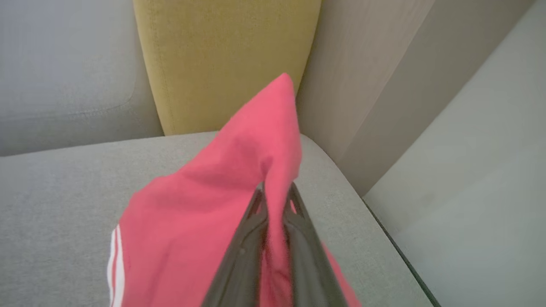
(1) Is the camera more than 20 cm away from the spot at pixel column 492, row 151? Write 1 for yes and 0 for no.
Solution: 1
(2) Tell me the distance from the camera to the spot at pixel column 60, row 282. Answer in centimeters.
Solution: 18.2
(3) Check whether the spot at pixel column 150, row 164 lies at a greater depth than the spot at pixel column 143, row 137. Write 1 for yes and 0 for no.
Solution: 0
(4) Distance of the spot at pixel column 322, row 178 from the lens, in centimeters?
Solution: 35.3
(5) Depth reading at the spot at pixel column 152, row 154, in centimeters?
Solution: 31.3
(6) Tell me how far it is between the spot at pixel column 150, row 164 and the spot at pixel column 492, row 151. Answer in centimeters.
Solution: 52.8
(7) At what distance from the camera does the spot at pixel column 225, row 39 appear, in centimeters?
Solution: 33.0
